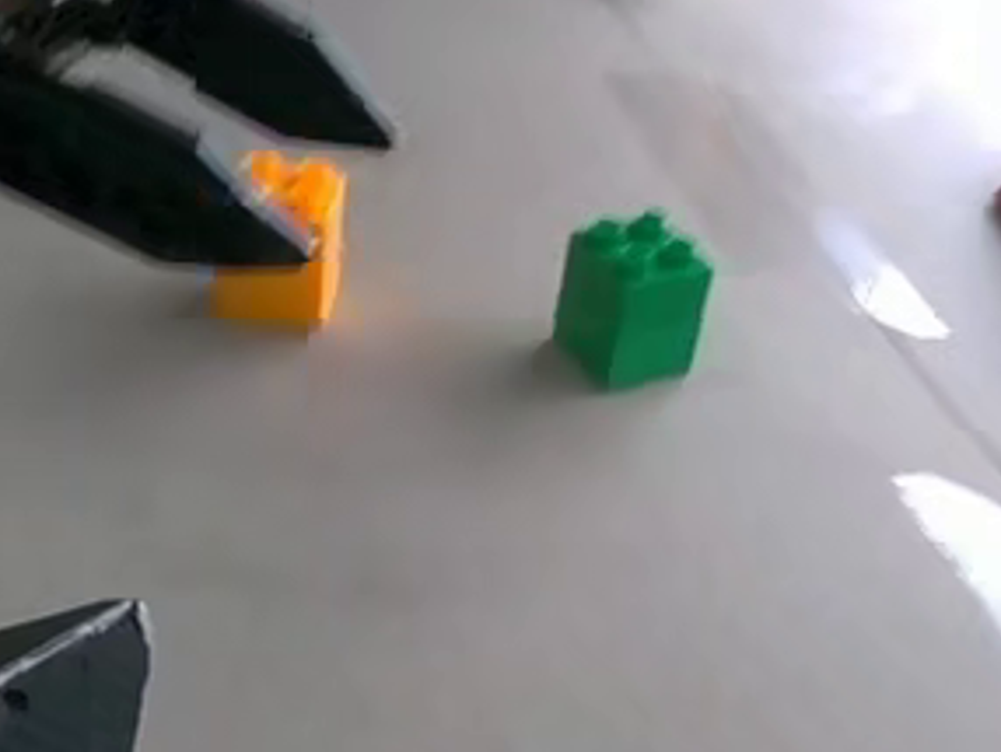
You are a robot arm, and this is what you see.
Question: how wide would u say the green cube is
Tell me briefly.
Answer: A grasp on the green cube requires a jaw opening of about 4.0 centimeters.

